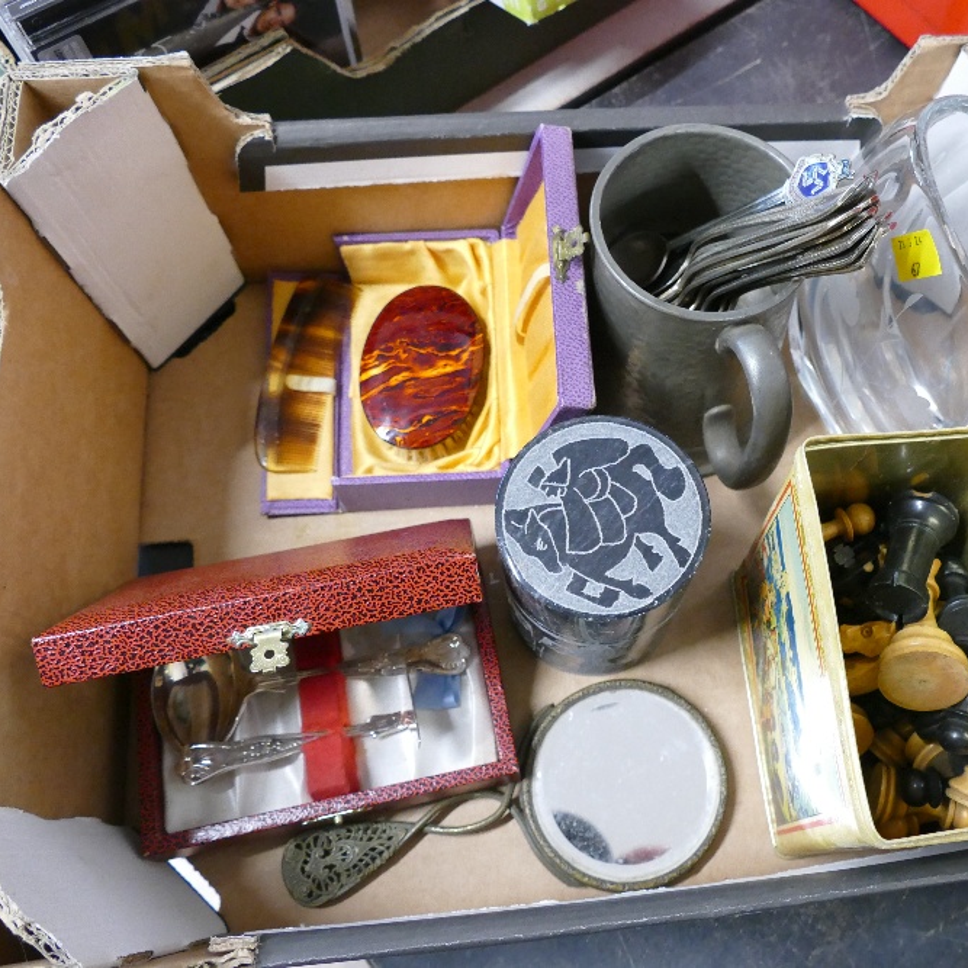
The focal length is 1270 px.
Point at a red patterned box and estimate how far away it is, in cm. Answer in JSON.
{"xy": [324, 700], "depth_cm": 51.7}
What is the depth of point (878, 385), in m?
0.552
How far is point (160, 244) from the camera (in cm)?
52.1
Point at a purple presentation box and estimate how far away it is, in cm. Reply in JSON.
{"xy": [566, 343], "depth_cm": 47.8}
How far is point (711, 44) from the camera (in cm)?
67.4
